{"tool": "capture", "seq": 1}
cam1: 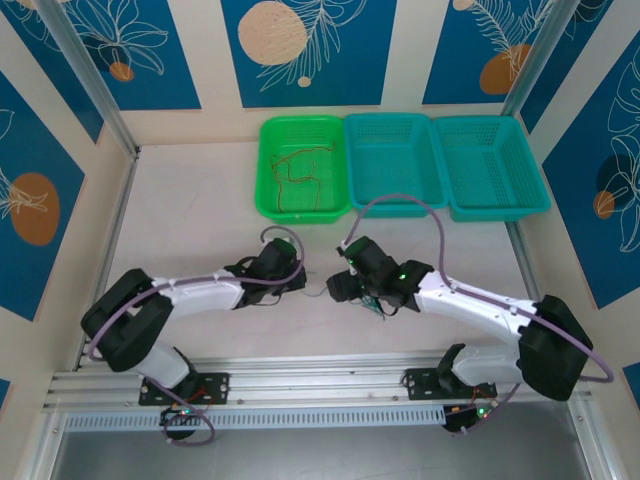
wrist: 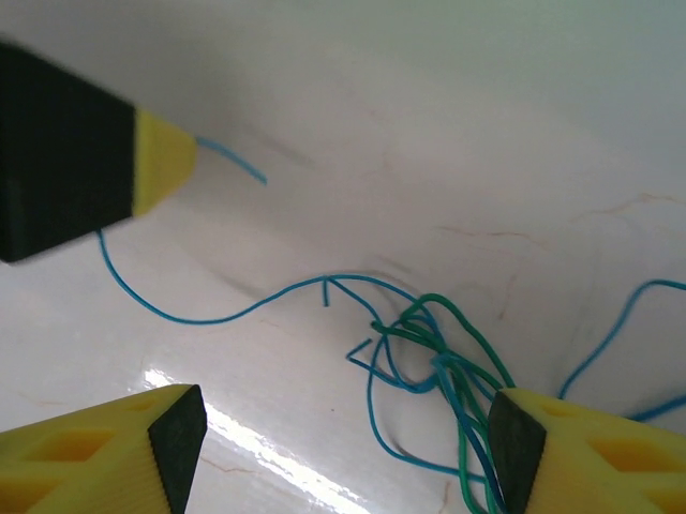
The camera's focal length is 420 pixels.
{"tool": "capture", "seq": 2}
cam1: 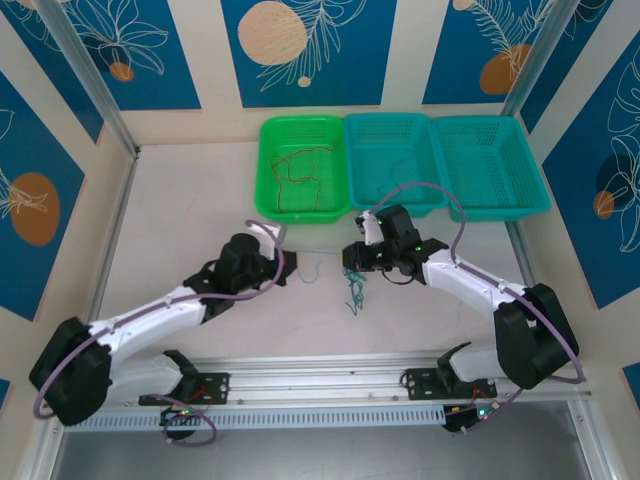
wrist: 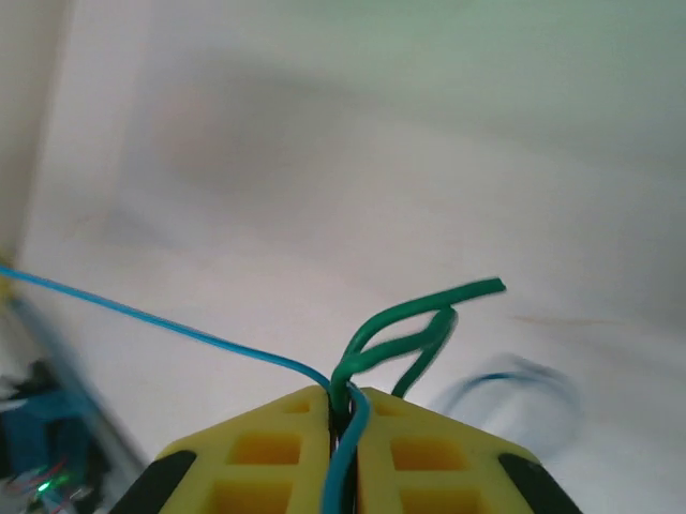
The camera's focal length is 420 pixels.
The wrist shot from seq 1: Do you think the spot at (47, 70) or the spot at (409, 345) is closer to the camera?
The spot at (47, 70)

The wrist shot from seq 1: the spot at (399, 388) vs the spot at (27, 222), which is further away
The spot at (399, 388)

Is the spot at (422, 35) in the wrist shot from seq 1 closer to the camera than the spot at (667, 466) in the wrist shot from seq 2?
No

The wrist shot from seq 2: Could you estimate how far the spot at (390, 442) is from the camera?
69 mm

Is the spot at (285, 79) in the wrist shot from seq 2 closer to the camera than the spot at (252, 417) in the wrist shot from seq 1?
No

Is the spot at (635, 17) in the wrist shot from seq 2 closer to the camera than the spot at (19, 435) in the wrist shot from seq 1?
No

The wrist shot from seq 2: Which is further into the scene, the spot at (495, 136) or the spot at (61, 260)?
The spot at (61, 260)

